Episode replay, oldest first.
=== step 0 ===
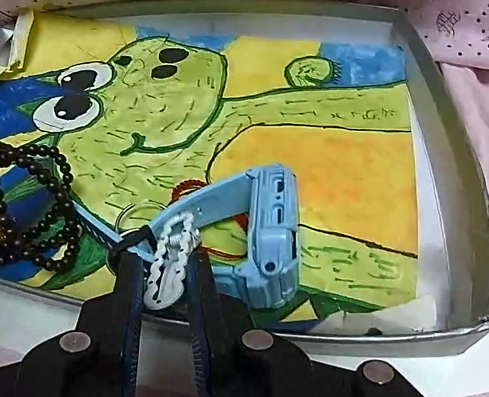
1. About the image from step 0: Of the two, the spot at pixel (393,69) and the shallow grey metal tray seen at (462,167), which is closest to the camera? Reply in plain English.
The shallow grey metal tray seen at (462,167) is closer to the camera.
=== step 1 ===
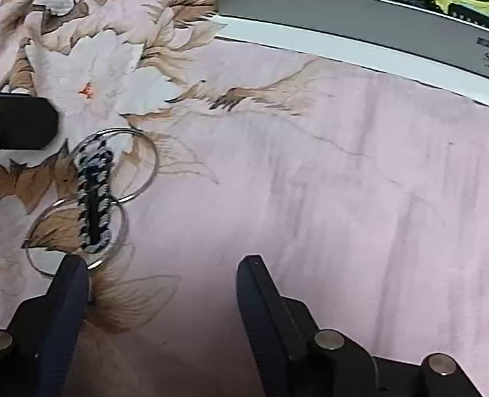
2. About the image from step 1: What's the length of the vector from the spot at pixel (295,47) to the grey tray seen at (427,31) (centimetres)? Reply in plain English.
They're about 7.9 cm apart.
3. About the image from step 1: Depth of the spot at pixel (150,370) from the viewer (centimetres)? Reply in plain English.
I'd say 11.4 cm.
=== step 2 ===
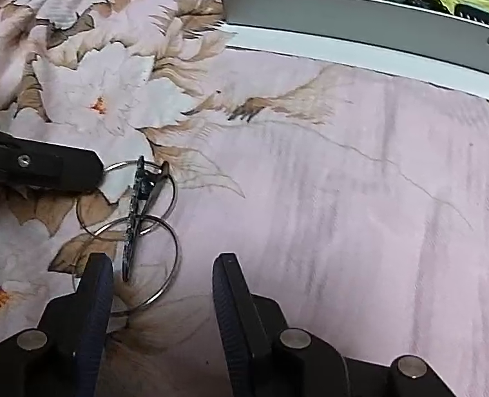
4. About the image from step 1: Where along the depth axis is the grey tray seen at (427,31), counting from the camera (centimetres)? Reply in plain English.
Approximately 19.1 cm.
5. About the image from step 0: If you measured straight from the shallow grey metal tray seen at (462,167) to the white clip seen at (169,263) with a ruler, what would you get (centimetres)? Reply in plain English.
Roughly 14.5 cm in a straight line.
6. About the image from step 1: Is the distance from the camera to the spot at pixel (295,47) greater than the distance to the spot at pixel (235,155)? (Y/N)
Y
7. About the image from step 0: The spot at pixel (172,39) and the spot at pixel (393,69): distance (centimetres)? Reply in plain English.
roughly 17.6 cm
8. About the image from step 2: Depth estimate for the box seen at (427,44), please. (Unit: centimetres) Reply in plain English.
Looks like 20.0 cm.
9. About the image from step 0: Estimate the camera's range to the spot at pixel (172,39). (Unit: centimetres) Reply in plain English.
The camera is 30.1 cm from the spot at pixel (172,39).
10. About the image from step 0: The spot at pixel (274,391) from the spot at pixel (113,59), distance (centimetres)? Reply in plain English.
Close to 28.9 cm.
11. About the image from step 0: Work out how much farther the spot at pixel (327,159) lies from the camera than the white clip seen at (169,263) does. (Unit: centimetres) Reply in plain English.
Estimated 8.6 cm.
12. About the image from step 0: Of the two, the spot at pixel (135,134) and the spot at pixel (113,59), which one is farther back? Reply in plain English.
The spot at pixel (113,59) is the farther one.
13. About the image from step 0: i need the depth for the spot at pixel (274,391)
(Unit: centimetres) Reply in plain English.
I'd say 6.8 cm.
